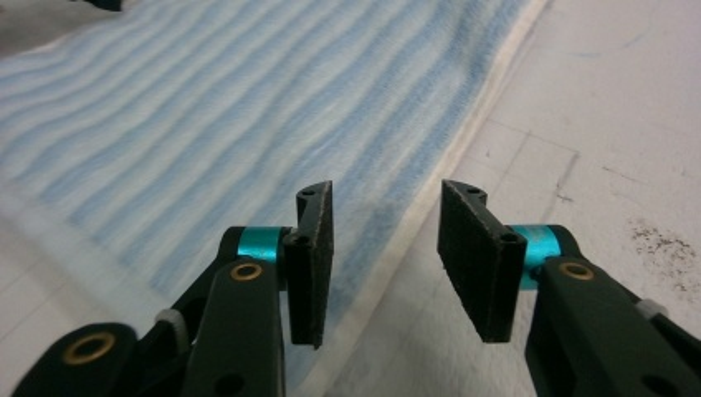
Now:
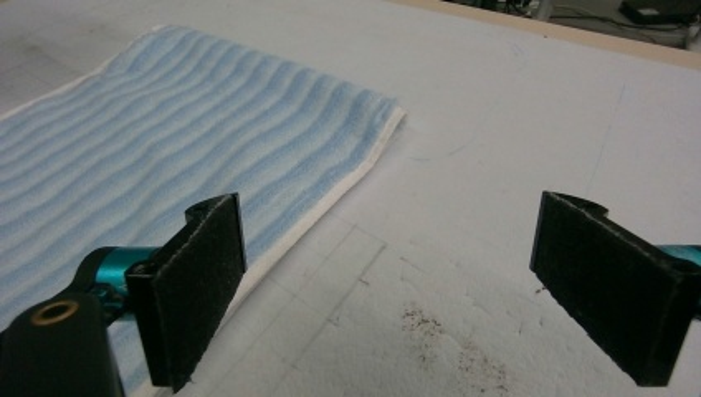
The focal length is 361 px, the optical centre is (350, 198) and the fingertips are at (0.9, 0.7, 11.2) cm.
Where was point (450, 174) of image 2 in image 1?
[633, 67]
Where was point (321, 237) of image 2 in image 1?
[489, 148]
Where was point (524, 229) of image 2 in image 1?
out of view
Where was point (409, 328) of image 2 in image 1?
[646, 250]
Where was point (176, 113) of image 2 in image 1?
[265, 16]
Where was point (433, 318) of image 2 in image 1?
[677, 238]
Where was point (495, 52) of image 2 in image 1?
out of view
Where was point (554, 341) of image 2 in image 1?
out of view
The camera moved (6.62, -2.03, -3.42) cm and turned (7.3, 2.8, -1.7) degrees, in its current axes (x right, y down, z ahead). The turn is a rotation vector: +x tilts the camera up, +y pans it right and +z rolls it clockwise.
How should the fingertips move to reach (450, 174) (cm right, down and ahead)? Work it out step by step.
Same point in image 1: (633, 67)
Lens distortion: small
Corrected for the turn = (633, 67) rotated by (-7.3, -2.8, 1.7) degrees = (599, 128)
Disparity in x = 599 - 450 = 149 px
Pixels from centre = 599 - 350 = 249 px
Depth = (focal length × move right - pixels from centre × move ahead) / disparity = (361 × 6.62 - 249 × (-3.42)) / 149 = (2389.82 - (-851.58)) / 149 = 3241.4 / 149 = 21.8 cm
Right of the camera = (x - centre x) × depth / focal length = (450 - 350) × 21.8 / 361 = 6.0 cm
Down from the camera = (y - centre y) × depth / focal length = (174 - 198) × 21.8 / 361 = -1.4 cm
From the fingertips = (right, down, depth) - fingertips = (6.0, -1.4, 21.8) - (0.9, 0.7, 11.2) = (5.1, -2.1, 10.6) cm
Between the fingers? no
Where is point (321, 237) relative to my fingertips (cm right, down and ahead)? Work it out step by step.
Same point in image 1: (489, 148)
Lens distortion: small
Corrected for the turn = (489, 148) rotated by (-7.3, -2.8, 1.7) degrees = (469, 199)
Disparity in x = 469 - 321 = 148 px
Pixels from centre = 469 - 350 = 119 px
Depth = (focal length × move right - pixels from centre × move ahead) / disparity = (361 × 6.62 - 119 × (-3.42)) / 148 = (2389.82 - (-406.98)) / 148 = 2796.8 / 148 = 18.9 cm
Right of the camera = (x - centre x) × depth / focal length = (321 - 350) × 18.9 / 361 = -1.5 cm
Down from the camera = (y - centre y) × depth / focal length = (237 - 198) × 18.9 / 361 = 2.0 cm
From the fingertips = (right, down, depth) - fingertips = (-1.5, 2.0, 18.9) - (0.9, 0.7, 11.2) = (-2.4, 1.3, 7.7) cm
Between the fingers? no
